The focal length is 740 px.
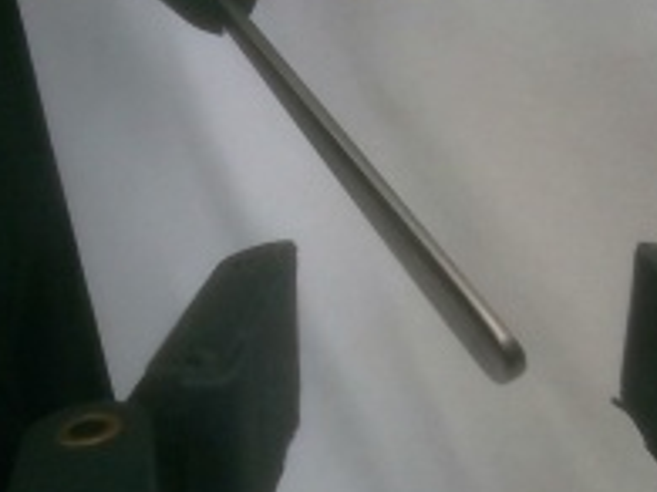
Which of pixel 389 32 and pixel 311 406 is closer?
pixel 311 406

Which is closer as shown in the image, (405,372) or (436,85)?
(405,372)

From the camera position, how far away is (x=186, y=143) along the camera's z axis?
199 millimetres

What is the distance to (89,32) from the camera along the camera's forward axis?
21.4 cm

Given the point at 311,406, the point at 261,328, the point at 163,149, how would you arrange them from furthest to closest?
the point at 163,149, the point at 311,406, the point at 261,328

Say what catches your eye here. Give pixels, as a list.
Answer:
- chopstick [382, 200]

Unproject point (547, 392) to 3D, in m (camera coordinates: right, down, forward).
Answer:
(0.051, 0.034, 0.167)

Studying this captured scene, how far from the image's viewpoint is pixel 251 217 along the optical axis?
0.621ft

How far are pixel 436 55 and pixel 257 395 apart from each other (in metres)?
0.149

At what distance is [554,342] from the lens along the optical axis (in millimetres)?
172

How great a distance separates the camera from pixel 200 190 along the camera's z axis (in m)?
0.193

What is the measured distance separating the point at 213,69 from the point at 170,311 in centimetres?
7.1

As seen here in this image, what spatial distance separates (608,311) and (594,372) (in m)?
0.016

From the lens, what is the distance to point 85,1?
0.718 ft

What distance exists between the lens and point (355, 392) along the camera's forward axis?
170 millimetres

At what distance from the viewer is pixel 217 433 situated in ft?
0.230

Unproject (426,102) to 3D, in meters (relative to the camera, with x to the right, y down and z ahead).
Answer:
(0.027, -0.039, 0.199)
